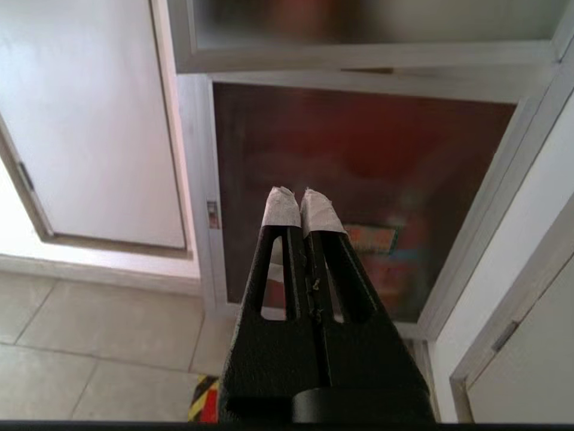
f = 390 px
Compared to the point at (471, 53), how much farther from the lens is the point at (35, 402)?
Answer:
19.3 inches
I want to know how far the point at (95, 129) is from the camera.
Answer:
42.2 inches
Camera-to-point at (195, 287) range?
Answer:
55.7 inches
